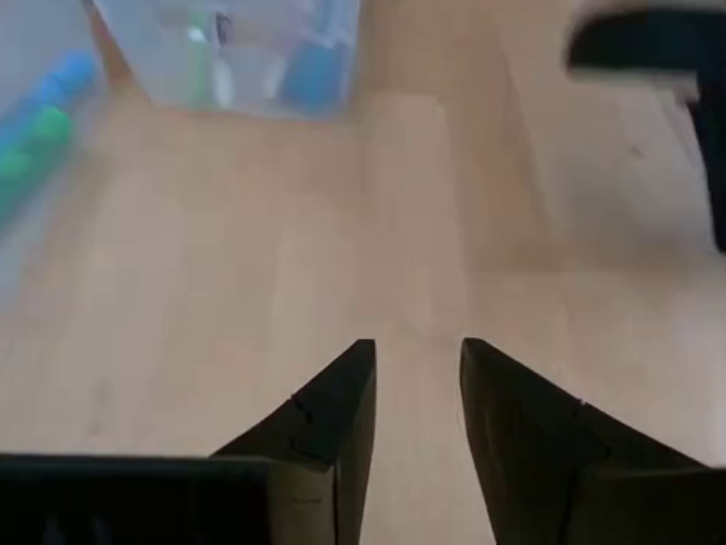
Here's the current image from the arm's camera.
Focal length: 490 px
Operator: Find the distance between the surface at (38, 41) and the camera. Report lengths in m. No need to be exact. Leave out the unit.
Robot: 0.23
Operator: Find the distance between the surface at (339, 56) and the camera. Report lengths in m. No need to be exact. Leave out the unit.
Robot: 0.25
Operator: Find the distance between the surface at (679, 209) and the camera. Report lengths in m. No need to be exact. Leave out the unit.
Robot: 0.28
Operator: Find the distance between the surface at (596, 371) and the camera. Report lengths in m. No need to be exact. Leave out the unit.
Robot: 0.22
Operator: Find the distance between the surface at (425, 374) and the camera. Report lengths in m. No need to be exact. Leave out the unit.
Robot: 0.22
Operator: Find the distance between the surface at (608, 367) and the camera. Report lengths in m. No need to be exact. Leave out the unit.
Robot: 0.22
